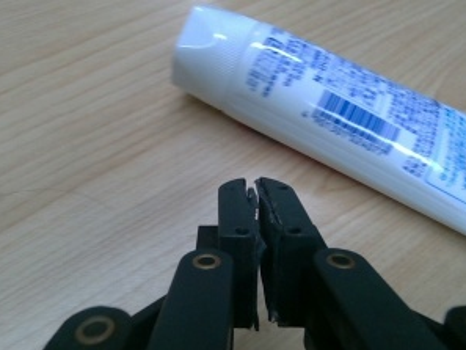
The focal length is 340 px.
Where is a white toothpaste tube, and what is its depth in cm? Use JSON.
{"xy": [425, 153], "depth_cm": 12.8}
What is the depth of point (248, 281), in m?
0.077
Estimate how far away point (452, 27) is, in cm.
19.3
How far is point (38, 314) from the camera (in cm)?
11.8
